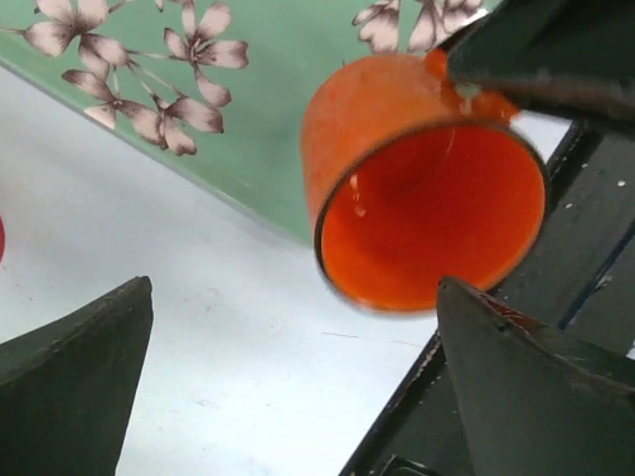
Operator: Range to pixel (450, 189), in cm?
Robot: Close to 23.4 cm.
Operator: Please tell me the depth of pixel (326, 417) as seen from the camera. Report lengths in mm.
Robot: About 379 mm from the camera.
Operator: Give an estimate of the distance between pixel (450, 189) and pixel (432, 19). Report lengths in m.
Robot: About 0.126 m apart.
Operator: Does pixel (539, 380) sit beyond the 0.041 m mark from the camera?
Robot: yes
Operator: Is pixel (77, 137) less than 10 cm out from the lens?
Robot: no
